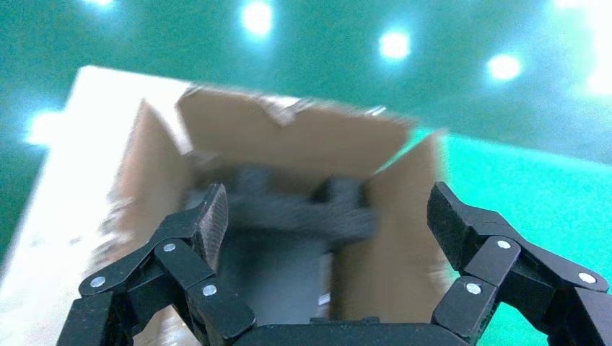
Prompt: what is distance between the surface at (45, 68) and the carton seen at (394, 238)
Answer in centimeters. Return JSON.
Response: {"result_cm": 53.9}

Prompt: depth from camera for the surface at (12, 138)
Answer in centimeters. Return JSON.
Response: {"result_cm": 42.2}

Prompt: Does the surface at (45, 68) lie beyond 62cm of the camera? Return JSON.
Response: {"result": false}

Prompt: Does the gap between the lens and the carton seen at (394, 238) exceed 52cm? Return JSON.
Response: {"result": false}

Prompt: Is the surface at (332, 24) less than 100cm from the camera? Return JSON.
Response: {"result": true}

